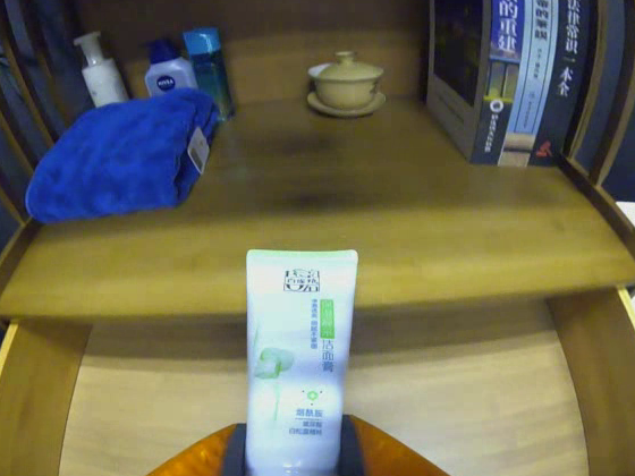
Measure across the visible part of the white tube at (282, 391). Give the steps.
True size ~ 3.5 cm
Edge pixels: (248, 391), (344, 392)
Size in pixels = sqrt((344 - 248)**2 + (392 - 391)**2) = 96 px
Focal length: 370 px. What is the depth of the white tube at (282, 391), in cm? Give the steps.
Depth = focal length * true size / size in pixels = 370 * 3.5 / 96 = 13.5 cm
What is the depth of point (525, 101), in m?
0.243
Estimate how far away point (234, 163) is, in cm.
35.6
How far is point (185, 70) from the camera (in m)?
0.366
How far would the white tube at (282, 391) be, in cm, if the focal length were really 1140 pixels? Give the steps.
Depth = focal length * true size / size in pixels = 1140 * 3.5 / 96 = 41.6 cm
